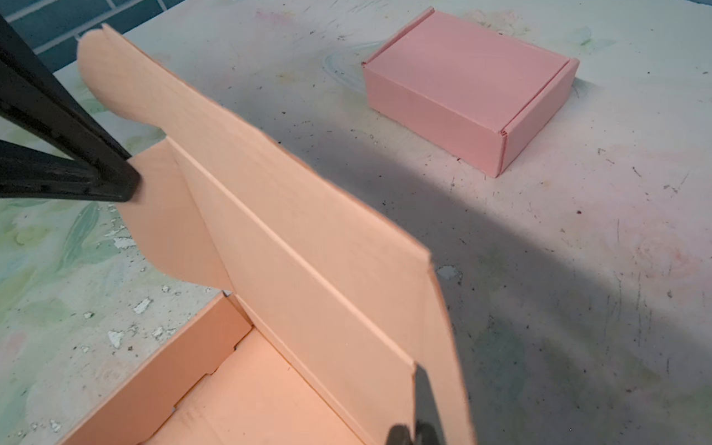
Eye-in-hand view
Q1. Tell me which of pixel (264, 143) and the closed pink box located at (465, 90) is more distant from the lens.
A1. The closed pink box located at (465, 90)

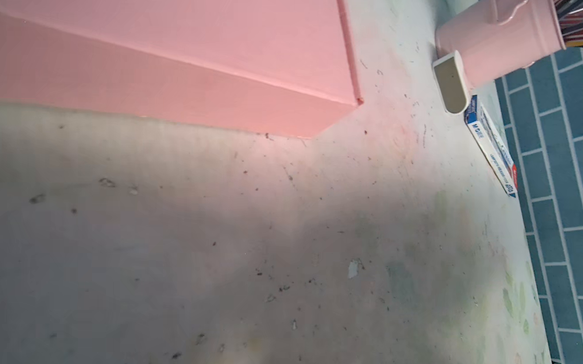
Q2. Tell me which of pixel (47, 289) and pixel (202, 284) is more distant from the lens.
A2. Pixel (202, 284)

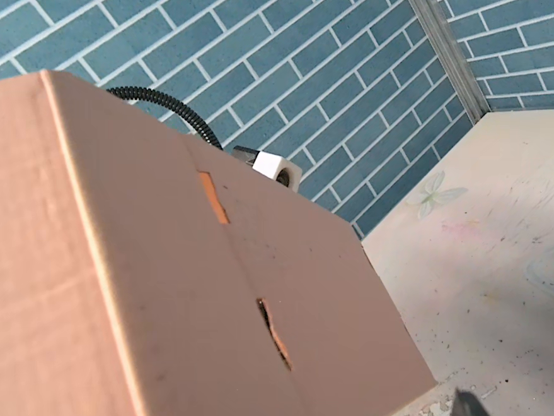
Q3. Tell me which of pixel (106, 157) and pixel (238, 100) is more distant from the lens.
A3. Pixel (238, 100)

